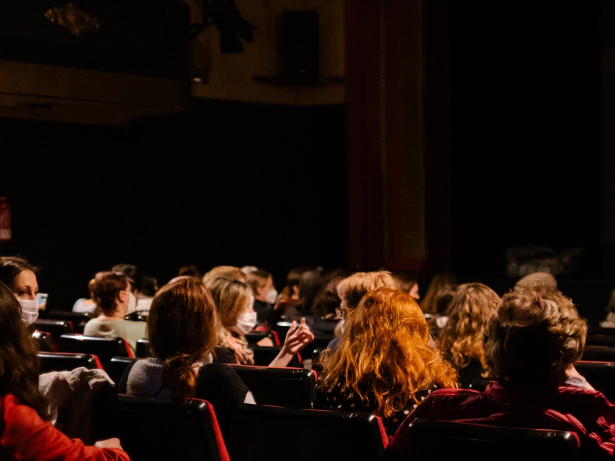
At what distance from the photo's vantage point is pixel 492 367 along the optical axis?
2.25 m

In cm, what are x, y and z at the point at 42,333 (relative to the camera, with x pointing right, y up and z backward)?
(-120, -47, -451)

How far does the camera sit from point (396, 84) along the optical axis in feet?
31.1

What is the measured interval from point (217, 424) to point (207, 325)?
1.31 ft

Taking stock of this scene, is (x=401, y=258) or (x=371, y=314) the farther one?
(x=401, y=258)

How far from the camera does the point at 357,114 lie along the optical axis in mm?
9742

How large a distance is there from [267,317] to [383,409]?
3775 millimetres

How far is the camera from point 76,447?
6.46 ft

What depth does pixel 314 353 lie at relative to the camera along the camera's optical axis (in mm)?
4189

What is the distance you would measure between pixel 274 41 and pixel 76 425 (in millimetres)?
9410

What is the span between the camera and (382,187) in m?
9.59

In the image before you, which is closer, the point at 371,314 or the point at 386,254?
the point at 371,314

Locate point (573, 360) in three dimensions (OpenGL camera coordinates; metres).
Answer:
(0.61, -0.30, -2.15)

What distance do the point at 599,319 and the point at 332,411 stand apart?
24.5 ft

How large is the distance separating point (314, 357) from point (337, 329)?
16 cm

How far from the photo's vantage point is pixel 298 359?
3.74 m

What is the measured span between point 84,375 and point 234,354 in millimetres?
1236

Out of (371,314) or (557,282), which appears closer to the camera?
(371,314)

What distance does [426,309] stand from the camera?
567 cm

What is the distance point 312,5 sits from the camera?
11270mm

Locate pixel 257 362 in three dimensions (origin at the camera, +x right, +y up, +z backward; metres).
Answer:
(-0.22, -0.58, -4.22)
